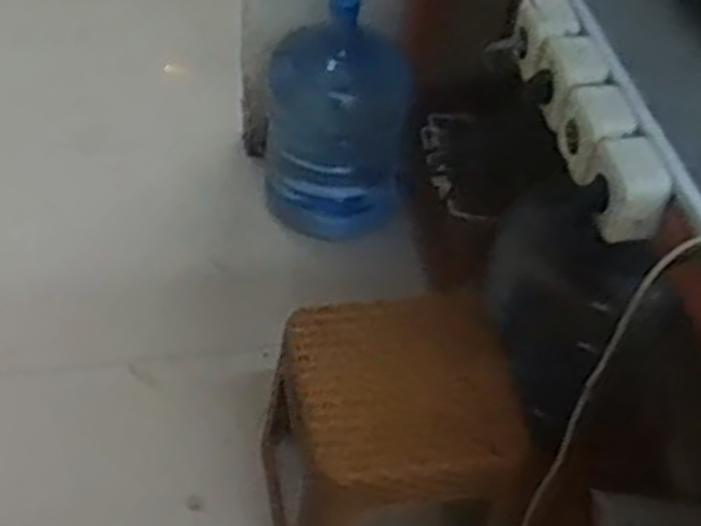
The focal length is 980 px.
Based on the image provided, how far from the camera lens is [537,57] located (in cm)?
109.4

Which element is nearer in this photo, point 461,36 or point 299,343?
point 299,343

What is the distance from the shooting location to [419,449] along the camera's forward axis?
1.229 metres

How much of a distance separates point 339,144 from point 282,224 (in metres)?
0.223

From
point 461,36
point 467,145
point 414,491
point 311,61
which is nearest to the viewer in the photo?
point 414,491

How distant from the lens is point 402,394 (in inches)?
50.28

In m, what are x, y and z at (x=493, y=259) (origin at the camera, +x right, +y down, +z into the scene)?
(0.215, -0.006, 1.491)

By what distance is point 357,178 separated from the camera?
1.867 m

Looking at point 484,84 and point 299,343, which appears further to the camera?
point 484,84

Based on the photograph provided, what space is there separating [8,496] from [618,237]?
1.098m

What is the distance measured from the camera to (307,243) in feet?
6.422

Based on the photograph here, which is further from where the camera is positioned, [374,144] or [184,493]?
[374,144]

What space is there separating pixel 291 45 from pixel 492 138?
1.527 feet

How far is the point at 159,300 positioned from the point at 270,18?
587 millimetres

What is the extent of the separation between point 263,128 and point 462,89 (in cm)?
50.1

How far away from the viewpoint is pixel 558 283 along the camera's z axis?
132.5 centimetres

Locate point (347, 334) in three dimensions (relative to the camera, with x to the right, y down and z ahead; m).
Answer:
(-0.005, 0.096, 1.326)

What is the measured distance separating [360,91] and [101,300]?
0.667 meters

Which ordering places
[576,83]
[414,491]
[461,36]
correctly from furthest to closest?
[461,36] → [414,491] → [576,83]

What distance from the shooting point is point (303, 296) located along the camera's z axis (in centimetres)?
192.8

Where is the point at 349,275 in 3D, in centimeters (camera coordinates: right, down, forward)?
(-0.2, 2.5, 190.4)

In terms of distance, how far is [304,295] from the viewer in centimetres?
192.7

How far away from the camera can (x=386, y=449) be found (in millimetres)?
1231
